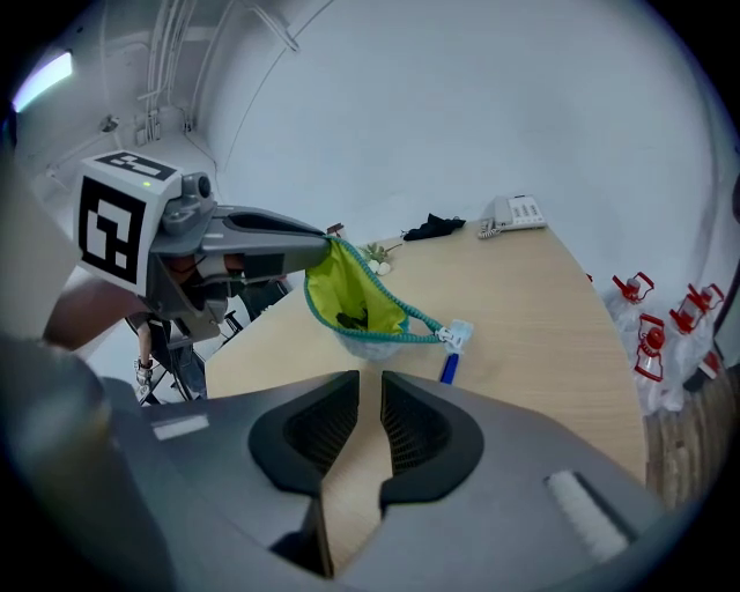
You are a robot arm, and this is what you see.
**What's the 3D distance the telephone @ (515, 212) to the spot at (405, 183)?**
Approx. 47.4 cm.

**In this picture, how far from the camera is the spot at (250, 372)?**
Approx. 35.8 cm.

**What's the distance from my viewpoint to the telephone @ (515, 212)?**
Approx. 44.9 cm.

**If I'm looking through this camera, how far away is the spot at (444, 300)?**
Approx. 32.4 cm.

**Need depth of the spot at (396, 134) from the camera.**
Approx. 59.8 cm.

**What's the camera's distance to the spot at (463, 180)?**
Approx. 58.7 cm.

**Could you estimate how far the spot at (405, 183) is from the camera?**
Approx. 71.5 cm.

